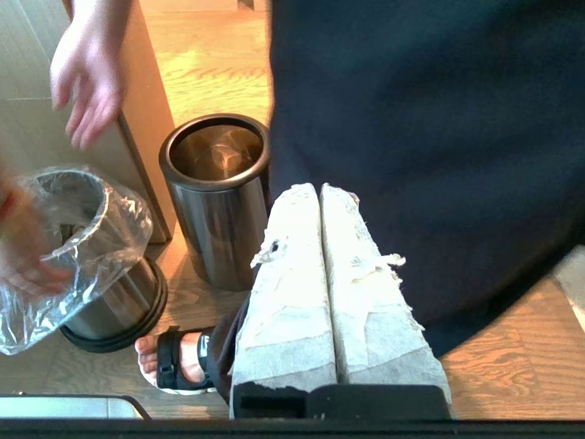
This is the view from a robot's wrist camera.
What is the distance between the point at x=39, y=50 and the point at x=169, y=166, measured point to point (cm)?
25.7 cm.
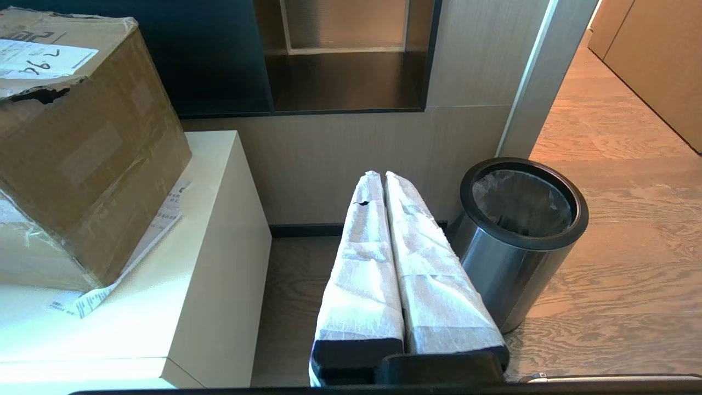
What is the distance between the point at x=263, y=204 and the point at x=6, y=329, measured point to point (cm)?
52.6 cm.
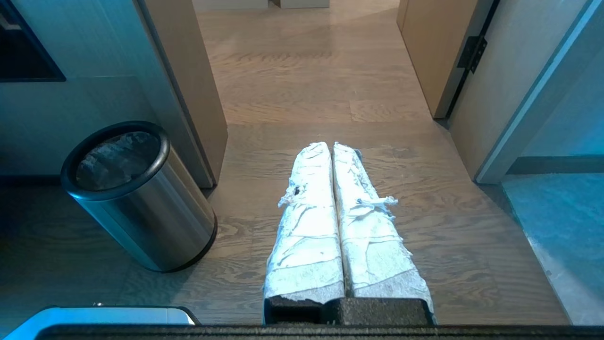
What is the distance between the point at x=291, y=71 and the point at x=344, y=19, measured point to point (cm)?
58.5 cm.
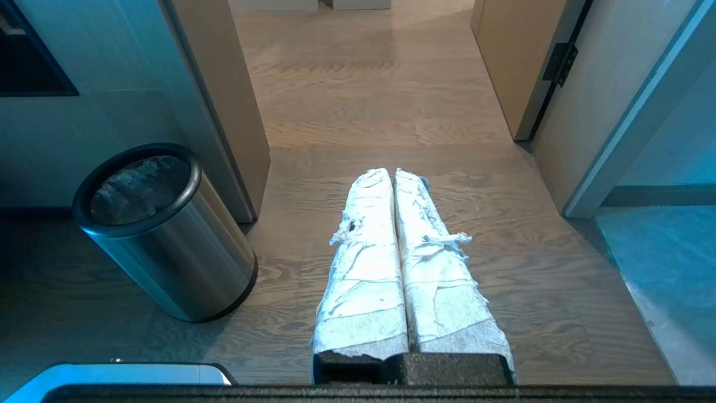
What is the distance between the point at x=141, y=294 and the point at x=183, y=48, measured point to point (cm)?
57.1 cm.
